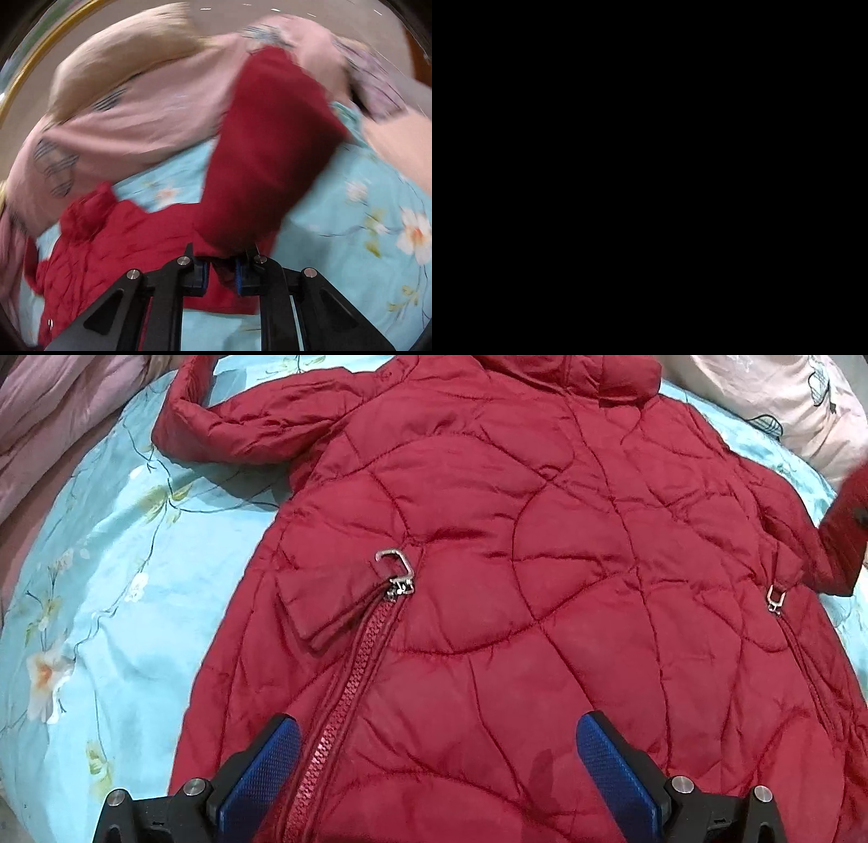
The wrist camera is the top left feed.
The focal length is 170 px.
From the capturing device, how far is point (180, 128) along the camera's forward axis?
41.3 cm

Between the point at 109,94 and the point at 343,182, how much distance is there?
611mm

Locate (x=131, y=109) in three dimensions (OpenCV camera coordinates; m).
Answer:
(-0.236, -0.201, 0.376)

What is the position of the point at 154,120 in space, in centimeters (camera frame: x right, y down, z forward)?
(-16.8, -16.7, 39.7)

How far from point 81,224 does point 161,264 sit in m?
0.32

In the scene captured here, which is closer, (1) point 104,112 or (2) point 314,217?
(2) point 314,217

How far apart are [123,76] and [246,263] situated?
0.53 m

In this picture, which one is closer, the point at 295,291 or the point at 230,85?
the point at 295,291

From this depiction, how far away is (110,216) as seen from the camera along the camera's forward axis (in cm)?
33.7

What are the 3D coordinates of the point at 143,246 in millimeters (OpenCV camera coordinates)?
(-116, 96, 229)

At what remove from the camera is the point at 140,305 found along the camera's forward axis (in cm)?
5.3

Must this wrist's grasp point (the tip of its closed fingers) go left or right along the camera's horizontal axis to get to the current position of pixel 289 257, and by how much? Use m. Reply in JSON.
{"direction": "right", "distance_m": 0.084}

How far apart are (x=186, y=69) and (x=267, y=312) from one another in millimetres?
507

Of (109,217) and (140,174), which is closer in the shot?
(109,217)

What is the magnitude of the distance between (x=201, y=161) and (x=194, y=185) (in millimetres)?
63

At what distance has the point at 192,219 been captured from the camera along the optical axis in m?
0.24

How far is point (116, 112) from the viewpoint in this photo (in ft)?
1.20

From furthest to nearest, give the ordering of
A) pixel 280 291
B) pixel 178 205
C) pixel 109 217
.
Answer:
pixel 109 217 → pixel 178 205 → pixel 280 291

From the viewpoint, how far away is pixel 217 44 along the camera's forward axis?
14.84 inches

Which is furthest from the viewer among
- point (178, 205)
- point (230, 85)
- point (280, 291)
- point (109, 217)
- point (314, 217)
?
point (230, 85)

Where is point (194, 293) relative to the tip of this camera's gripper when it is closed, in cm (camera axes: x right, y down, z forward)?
(-1.3, 1.6, -6.2)

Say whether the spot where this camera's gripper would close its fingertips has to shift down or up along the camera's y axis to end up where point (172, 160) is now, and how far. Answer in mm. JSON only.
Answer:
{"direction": "up", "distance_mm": 99}

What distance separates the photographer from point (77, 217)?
331 millimetres

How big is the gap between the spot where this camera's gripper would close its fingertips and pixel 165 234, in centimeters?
13.5

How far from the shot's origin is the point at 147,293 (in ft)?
0.21

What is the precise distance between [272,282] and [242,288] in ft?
0.05

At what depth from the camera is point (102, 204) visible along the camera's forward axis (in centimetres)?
34.3
